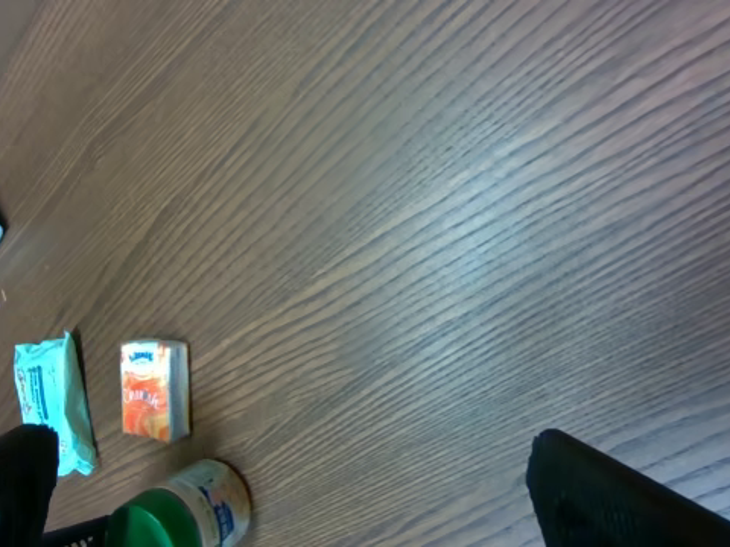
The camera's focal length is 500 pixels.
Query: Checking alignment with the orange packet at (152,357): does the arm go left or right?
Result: Left, as far as I can tell.
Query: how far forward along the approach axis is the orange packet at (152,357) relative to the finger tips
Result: 9.7 inches along the approach axis.
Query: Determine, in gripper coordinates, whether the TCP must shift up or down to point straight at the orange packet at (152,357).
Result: It's down in the gripper's frame.
